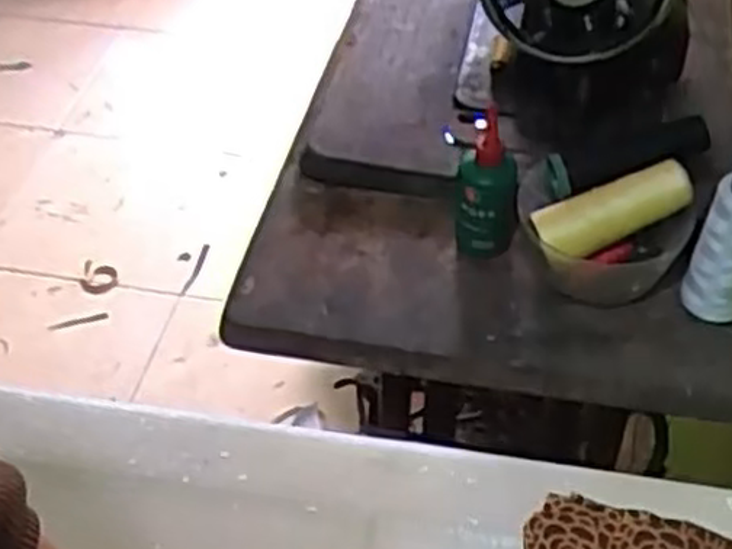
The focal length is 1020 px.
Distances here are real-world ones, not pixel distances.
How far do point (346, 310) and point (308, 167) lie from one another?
0.157 meters

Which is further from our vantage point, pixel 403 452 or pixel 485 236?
pixel 485 236

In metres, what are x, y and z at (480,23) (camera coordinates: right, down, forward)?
(0.105, -0.229, 0.944)

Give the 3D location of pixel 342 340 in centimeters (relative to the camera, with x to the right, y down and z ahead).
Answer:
(-1.7, 4.6, 71.7)

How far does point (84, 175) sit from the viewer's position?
1.873 meters

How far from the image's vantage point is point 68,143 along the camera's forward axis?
205.2 cm

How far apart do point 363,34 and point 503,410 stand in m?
0.409

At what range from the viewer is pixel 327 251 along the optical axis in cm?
77.1

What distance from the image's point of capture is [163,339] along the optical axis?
1669mm

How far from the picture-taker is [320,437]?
24.96 inches

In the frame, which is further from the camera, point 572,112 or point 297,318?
point 572,112

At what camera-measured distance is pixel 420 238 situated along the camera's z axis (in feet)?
2.537

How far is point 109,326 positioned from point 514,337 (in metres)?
1.128

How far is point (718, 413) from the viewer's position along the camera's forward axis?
67.4cm

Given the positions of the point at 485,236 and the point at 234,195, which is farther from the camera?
the point at 234,195

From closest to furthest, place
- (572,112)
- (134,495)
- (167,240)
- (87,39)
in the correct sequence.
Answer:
(134,495) < (572,112) < (167,240) < (87,39)

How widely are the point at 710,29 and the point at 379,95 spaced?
1.004 ft

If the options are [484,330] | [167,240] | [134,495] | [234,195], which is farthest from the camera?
[234,195]

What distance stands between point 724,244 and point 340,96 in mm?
372

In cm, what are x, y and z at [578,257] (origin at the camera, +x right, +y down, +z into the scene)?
(14.9, -1.2, 71.1)

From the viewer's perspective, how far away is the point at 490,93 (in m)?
0.869

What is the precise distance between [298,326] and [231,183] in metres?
1.298

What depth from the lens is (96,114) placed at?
211.7 cm
